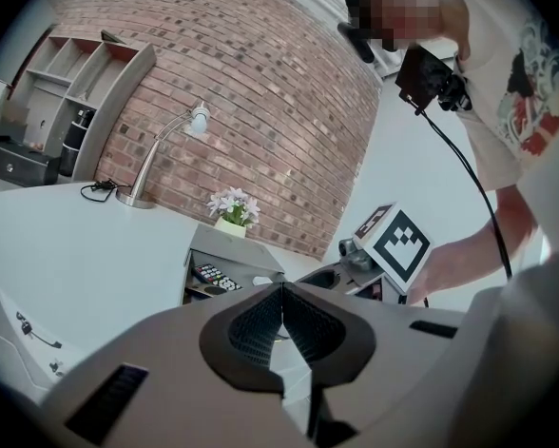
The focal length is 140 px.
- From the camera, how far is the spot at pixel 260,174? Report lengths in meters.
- around 0.671 metres
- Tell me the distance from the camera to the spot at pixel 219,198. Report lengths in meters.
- around 0.490 metres
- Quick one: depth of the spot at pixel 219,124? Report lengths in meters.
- around 0.522 metres
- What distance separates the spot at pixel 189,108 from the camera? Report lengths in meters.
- around 0.447 metres
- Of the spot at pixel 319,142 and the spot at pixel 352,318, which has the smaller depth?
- the spot at pixel 352,318
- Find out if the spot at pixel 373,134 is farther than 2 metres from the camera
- no
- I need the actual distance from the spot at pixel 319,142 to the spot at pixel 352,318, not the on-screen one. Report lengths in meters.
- around 0.909 metres
